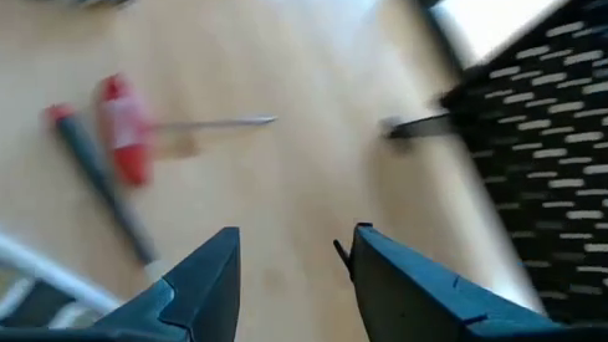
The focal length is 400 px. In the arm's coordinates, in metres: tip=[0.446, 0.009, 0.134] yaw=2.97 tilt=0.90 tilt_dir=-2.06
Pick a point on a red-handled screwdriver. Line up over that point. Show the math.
Red-handled screwdriver: at (127, 127)
Spot straight below the gripper: (186, 318)
Error right in the picture ≈ -0.050 m
Error up in the picture ≈ 0.109 m
Picture right, in the arm's axes = (cos(yaw), sin(yaw)) = (cos(2.97), sin(2.97)) = (-0.985, 0.171)
Picture up, in the arm's axes = (-sin(yaw), cos(yaw)) = (-0.171, -0.985)
Move = error right × picture right + error up × picture up = -0.050 × (-0.985, 0.171) + 0.109 × (-0.171, -0.985) = (0.031, -0.116) m
Goal = tip + move = (0.446, 0.009) + (0.031, -0.116) = (0.477, -0.107) m
Distance to move = √(0.031² + (-0.116)²) = 0.120 m
Lined up to begin with (within 0.02 m)? 0.120 ≥ 0.02, so no
